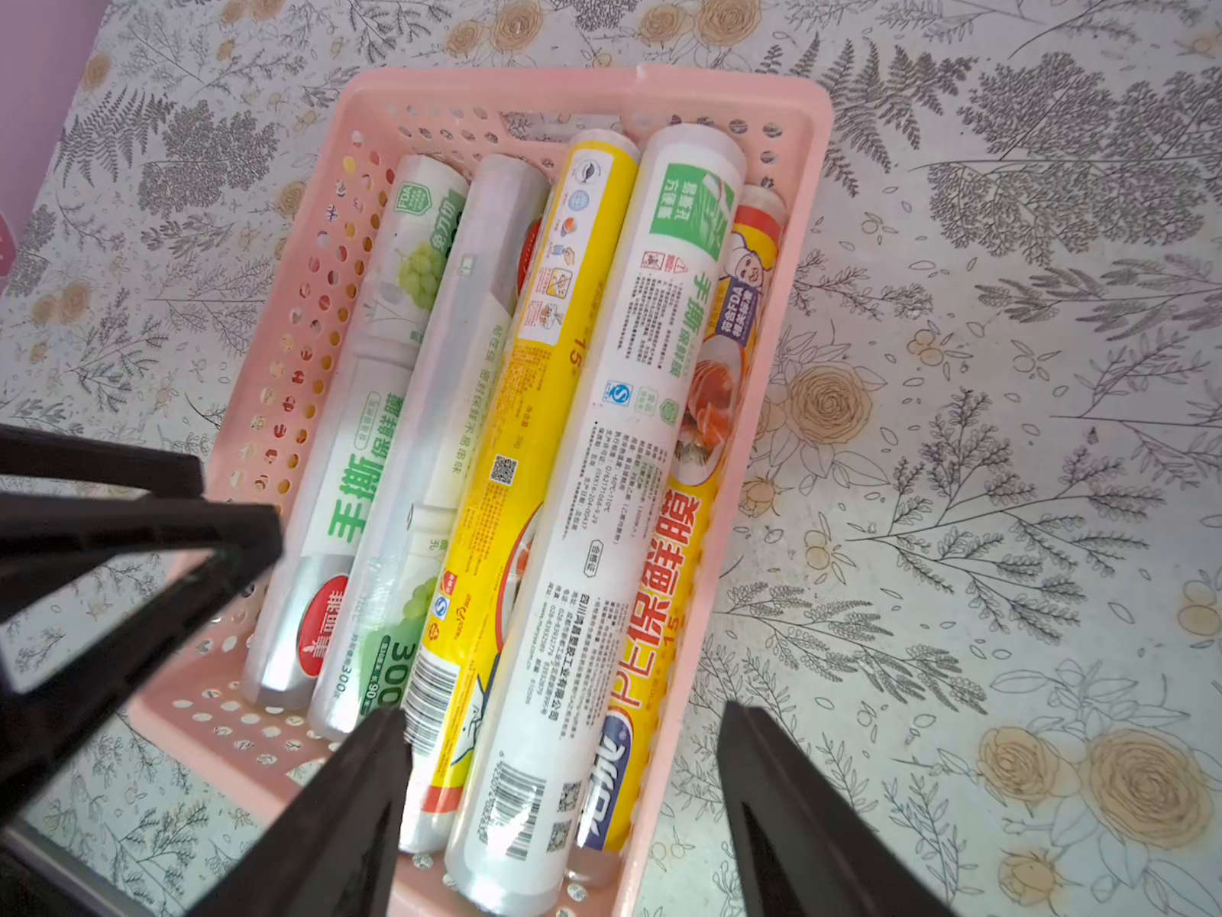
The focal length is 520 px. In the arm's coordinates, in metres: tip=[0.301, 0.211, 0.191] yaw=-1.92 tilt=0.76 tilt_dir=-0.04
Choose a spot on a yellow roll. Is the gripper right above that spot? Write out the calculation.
Yellow roll: pixel (669, 602)
Where the gripper would land: (651, 657)
Offset right in the picture: about 0.009 m
Offset up in the picture: about 0.022 m
Picture right, in the arm's axes = (cos(yaw), sin(yaw)) = (cos(-1.92), sin(-1.92)) = (-0.342, -0.940)
Picture up, in the arm's axes = (-sin(yaw), cos(yaw)) = (0.940, -0.342)
Move = offset right * picture right + offset up * picture up = 0.009 * (-0.342, -0.940) + 0.022 * (0.940, -0.342) = (0.018, -0.016) m
New position = tip + move = (0.301, 0.211) + (0.018, -0.016) = (0.319, 0.195) m
Distance to move = sqrt(0.018^2 + (-0.016)^2) = 0.024 m
Lined up (within 0.02 m)? 0.024 >= 0.02, so no
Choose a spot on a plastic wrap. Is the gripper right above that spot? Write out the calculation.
Plastic wrap: pixel (596, 475)
Where the gripper would land: (651, 657)
Offset right in the picture: about -0.016 m
Offset up in the picture: about 0.071 m
Picture right, in the arm's axes = (cos(yaw), sin(yaw)) = (cos(-1.92), sin(-1.92)) = (-0.342, -0.940)
Picture up, in the arm's axes = (-sin(yaw), cos(yaw)) = (0.940, -0.342)
Move = offset right * picture right + offset up * picture up = -0.016 * (-0.342, -0.940) + 0.071 * (0.940, -0.342) = (0.072, -0.009) m
New position = tip + move = (0.301, 0.211) + (0.072, -0.009) = (0.373, 0.202) m
Distance to move = sqrt(0.072^2 + (-0.009)^2) = 0.073 m
Lined up (within 0.02 m)? 0.073 >= 0.02, so no
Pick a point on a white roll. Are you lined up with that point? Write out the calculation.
White roll: pixel (350, 492)
Where the gripper would land: (651, 657)
Offset right in the picture: about -0.168 m
Offset up in the picture: about 0.077 m
Picture right, in the arm's axes = (cos(yaw), sin(yaw)) = (cos(-1.92), sin(-1.92)) = (-0.342, -0.940)
Picture up, in the arm's axes = (-sin(yaw), cos(yaw)) = (0.940, -0.342)
Move = offset right * picture right + offset up * picture up = -0.168 * (-0.342, -0.940) + 0.077 * (0.940, -0.342) = (0.130, 0.132) m
New position = tip + move = (0.301, 0.211) + (0.130, 0.132) = (0.431, 0.343) m
Distance to move = sqrt(0.130^2 + 0.132^2) = 0.185 m
Lined up (within 0.02 m)? 0.185 >= 0.02, so no
